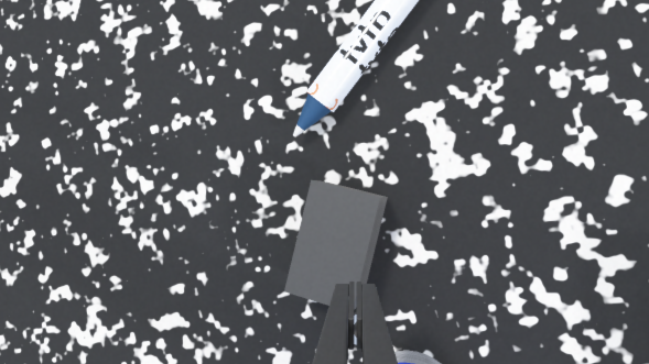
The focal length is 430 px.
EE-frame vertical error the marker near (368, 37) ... 8.6 centimetres up.
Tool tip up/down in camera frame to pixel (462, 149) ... Up.
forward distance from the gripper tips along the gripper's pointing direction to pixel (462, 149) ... 6.8 centimetres.
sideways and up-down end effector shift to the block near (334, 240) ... 0.9 centimetres left and 0.2 centimetres up.
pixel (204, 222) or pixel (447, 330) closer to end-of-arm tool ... Pixel (447, 330).
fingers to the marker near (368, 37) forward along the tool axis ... 7.4 centimetres.
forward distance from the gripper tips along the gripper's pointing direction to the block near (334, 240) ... 4.3 centimetres.
